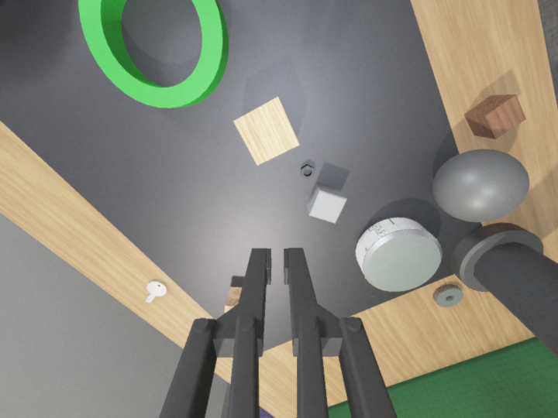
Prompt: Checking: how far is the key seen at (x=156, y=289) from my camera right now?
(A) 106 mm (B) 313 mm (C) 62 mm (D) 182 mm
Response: B

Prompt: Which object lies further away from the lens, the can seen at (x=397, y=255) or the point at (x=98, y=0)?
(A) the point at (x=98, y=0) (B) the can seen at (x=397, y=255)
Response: B

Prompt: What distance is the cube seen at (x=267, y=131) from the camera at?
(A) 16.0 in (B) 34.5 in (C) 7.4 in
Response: C

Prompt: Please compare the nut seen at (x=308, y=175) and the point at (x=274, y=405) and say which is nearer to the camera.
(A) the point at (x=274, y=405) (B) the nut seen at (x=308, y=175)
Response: B

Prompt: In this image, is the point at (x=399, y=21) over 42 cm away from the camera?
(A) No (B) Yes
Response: A

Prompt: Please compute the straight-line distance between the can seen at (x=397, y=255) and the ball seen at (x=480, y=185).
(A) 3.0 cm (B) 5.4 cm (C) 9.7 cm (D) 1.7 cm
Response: C

